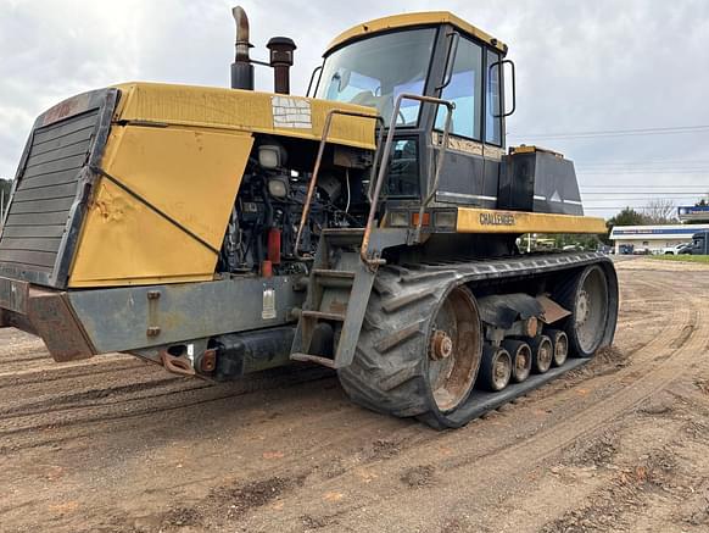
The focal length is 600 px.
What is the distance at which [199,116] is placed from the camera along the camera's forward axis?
3.68 meters

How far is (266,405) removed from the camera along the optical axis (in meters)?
5.01

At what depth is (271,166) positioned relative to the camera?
4.11 m

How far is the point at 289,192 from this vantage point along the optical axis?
4.40 metres

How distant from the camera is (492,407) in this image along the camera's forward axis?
5.03 m

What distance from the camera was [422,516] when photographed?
321cm

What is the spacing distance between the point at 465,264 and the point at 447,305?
15.5 inches

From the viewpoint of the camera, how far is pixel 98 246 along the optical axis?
3354mm

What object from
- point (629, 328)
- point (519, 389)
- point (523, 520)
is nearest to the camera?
point (523, 520)

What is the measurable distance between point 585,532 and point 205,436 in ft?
8.46

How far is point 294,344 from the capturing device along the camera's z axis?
4.24 meters

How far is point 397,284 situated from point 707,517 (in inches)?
90.0

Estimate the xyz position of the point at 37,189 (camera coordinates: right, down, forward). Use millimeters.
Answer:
(-2117, -512, 3948)

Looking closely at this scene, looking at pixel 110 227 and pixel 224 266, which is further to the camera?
pixel 224 266

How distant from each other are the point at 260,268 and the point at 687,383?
14.9ft

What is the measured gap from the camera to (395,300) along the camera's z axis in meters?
4.25

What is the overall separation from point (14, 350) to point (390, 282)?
5047 millimetres

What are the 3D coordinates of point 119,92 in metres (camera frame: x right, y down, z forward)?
(-1.38, -1.03, 3.51)

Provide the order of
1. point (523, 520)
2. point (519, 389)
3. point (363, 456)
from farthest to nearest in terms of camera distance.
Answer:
point (519, 389)
point (363, 456)
point (523, 520)

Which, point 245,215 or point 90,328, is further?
point 245,215

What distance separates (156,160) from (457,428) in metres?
2.91

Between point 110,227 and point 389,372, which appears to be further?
point 389,372

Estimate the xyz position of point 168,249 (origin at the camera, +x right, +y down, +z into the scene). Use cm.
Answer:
(-113, -10, 363)
